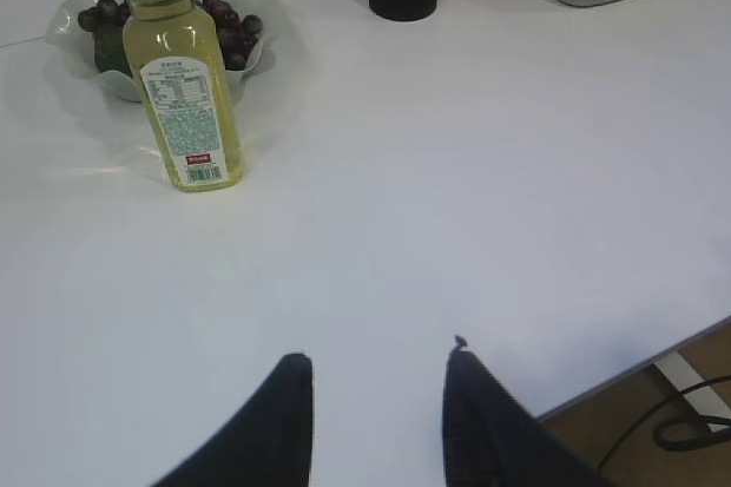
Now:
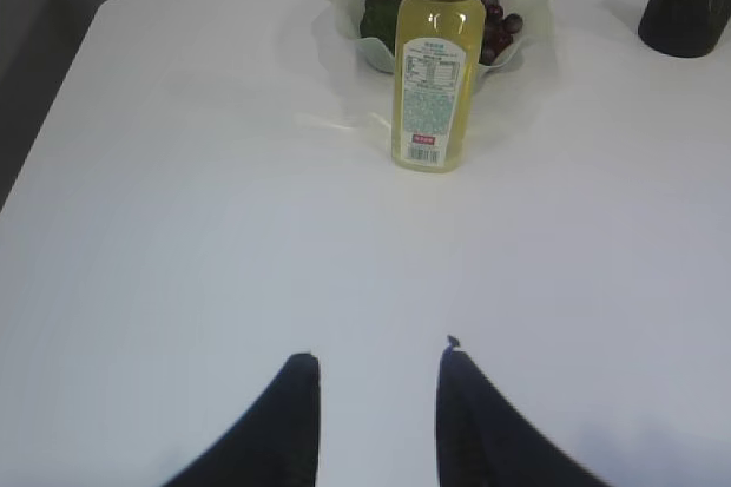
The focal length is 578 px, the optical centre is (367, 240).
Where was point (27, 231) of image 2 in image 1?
out of view
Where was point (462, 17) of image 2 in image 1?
[191, 30]
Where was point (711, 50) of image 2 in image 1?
[434, 8]
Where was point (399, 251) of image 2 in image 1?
[210, 277]
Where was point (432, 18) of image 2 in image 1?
[160, 38]
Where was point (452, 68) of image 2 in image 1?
[198, 83]
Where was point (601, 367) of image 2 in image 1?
[426, 316]
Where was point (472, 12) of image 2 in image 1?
[199, 23]
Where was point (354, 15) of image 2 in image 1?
[84, 53]
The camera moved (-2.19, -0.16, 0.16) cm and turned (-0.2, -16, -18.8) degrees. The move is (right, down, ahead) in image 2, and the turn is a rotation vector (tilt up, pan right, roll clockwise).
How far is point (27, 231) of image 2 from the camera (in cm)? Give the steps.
Match in image 1: out of view, so can't triangulate
Depth: about 45.3 cm
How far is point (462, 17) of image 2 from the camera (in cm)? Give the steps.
Match in image 1: (191, 30)
Lens distortion: small
Corrected for the turn = (191, 30) rotated by (0.2, 16, 18.8) degrees = (429, 15)
Parallax in x = 429 - 462 = -33 px
Pixels from centre = 429 - 367 = 62 px
Depth = (focal length * move right - pixels from centre * move ahead) / parallax = (578 * (-2.19) - 62 * 0.16) / (-33) = (-1265.82 - 9.92) / (-33) = -1275.74 / (-33) = 38.7 cm
